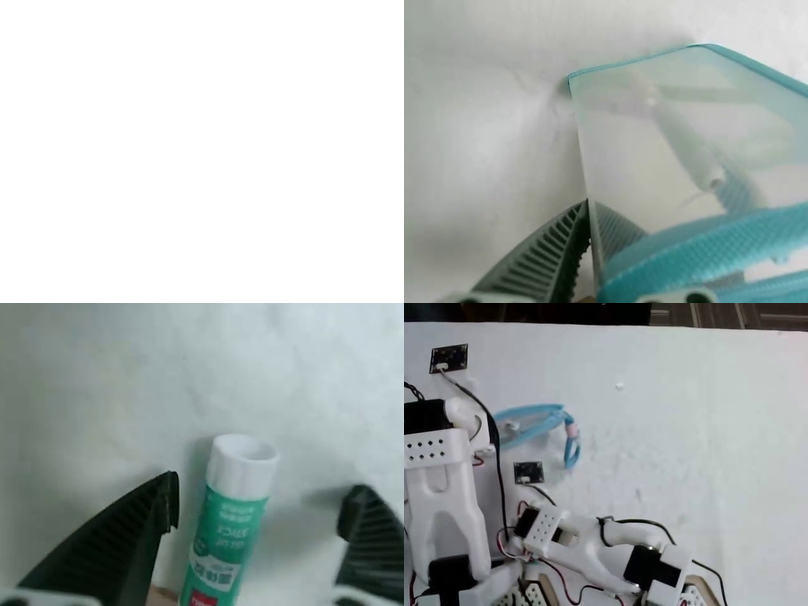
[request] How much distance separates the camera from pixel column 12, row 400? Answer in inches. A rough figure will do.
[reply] 5 inches
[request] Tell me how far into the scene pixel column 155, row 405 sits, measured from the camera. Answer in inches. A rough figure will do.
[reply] 5 inches
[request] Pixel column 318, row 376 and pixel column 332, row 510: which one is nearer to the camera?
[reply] pixel column 318, row 376
